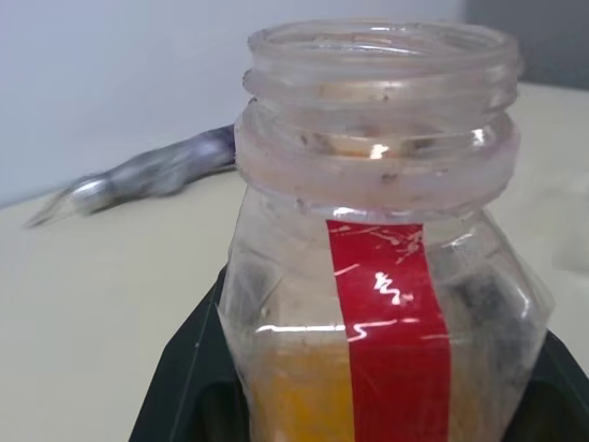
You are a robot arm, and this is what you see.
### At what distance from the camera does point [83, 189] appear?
It's about 413 millimeters away.

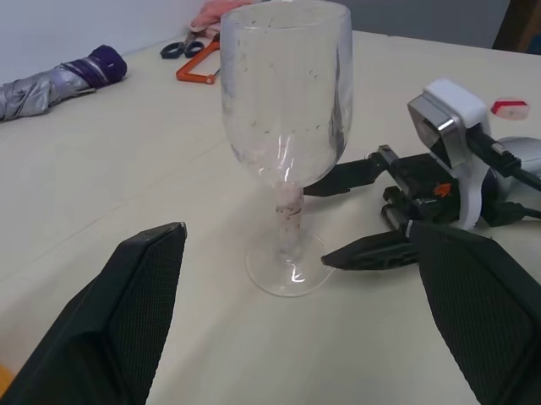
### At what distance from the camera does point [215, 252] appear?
It's about 268 millimeters away.

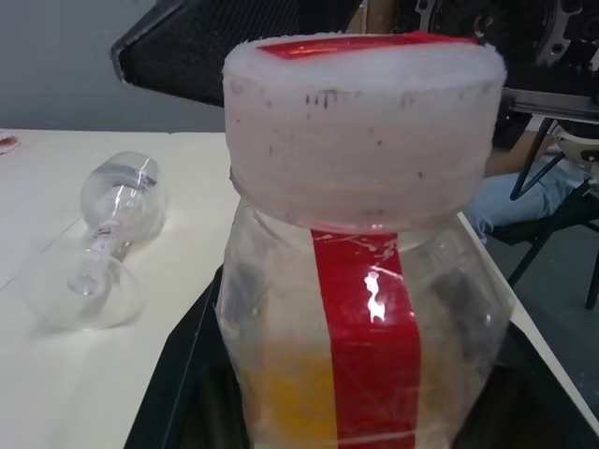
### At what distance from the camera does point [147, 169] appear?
It's about 340 millimeters away.

